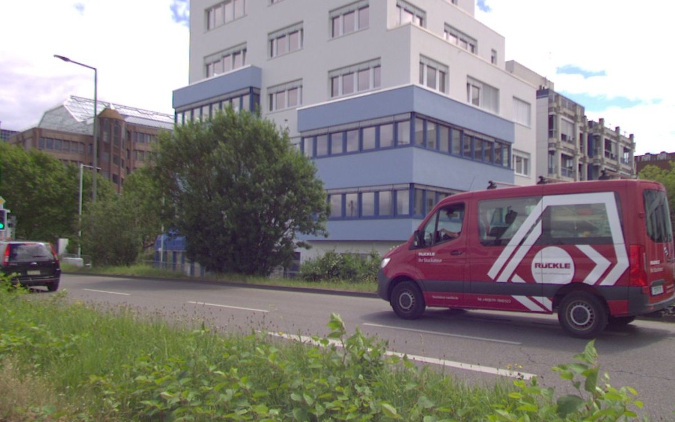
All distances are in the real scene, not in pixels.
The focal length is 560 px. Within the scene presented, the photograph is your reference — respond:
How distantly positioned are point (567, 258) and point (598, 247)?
49 centimetres

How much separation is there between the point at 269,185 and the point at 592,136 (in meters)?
57.5

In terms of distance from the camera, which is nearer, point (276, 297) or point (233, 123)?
point (276, 297)

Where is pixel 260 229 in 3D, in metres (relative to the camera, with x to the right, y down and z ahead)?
(-2.58, 0.61, 19.38)

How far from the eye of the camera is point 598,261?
311 inches

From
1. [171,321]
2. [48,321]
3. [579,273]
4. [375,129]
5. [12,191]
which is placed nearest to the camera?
[48,321]

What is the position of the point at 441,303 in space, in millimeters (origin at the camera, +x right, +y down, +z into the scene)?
(1842, 1593, 9836)

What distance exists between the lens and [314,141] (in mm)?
34517

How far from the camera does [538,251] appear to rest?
336 inches

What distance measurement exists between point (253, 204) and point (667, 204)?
13.9 meters

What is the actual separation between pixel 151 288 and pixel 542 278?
13798mm

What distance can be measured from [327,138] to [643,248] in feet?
88.7

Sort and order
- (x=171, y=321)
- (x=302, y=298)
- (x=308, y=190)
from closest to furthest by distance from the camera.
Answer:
1. (x=171, y=321)
2. (x=302, y=298)
3. (x=308, y=190)

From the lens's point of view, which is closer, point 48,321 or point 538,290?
point 48,321

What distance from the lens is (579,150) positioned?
59.3 meters

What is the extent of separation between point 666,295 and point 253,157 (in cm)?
1409

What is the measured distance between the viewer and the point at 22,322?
656 cm

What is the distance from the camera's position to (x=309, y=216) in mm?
19536

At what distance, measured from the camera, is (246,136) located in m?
19.9

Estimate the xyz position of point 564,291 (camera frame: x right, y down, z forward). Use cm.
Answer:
(338, 117, 818)

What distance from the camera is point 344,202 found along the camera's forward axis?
32569 mm

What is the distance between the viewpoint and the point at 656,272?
736cm
